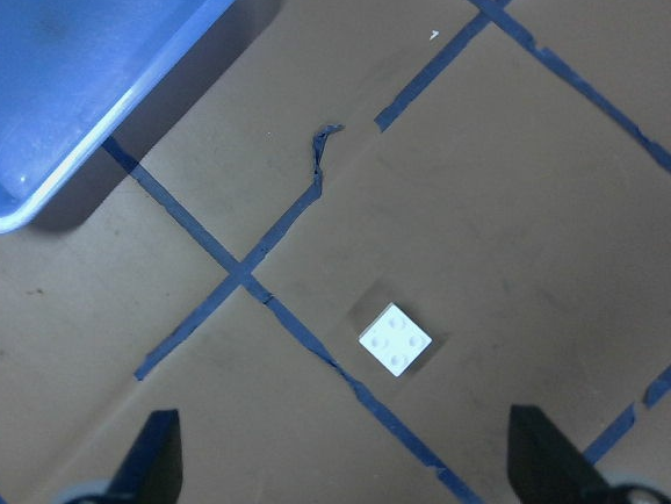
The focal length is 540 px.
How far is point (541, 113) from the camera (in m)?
0.34
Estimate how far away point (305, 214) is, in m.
0.36
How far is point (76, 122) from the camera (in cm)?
38.0
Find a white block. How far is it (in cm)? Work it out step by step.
Pixel: (394, 338)
Edges: (375, 321), (413, 358)
Size in the image = sqrt((413 - 375)^2 + (358 - 321)^2) = 53 px
Real size: about 3.2 cm
Distance = focal length * real size / size in the image = 540 * 3.2 / 53 = 32.6 cm
